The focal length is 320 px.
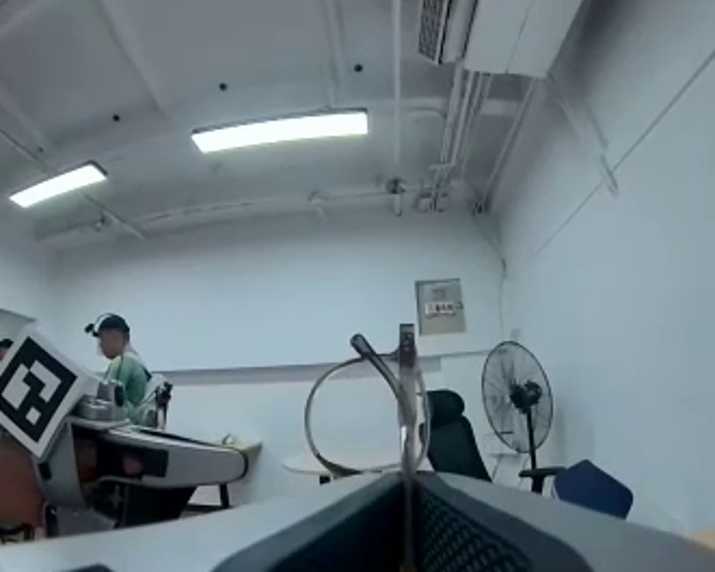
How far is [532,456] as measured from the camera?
177.1 cm

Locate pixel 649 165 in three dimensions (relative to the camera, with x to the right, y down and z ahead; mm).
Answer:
(1239, -565, 1037)

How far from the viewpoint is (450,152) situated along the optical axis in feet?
8.334

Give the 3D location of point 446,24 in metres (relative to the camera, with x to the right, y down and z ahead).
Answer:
(0.396, -1.342, 1.380)

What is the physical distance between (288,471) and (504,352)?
7.075 feet

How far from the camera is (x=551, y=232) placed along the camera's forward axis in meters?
1.977

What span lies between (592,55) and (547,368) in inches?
82.54

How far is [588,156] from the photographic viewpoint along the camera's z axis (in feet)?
4.838

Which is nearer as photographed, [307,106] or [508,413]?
[508,413]

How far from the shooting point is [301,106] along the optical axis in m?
2.474

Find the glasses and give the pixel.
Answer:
[370, 387]

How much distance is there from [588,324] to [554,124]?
53.12 inches

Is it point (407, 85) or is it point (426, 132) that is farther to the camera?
point (426, 132)

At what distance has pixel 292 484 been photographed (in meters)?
2.647

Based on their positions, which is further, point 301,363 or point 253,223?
point 253,223

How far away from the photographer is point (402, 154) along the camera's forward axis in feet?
9.083

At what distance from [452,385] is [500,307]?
87.8 centimetres

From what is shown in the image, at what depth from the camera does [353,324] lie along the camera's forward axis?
2999mm
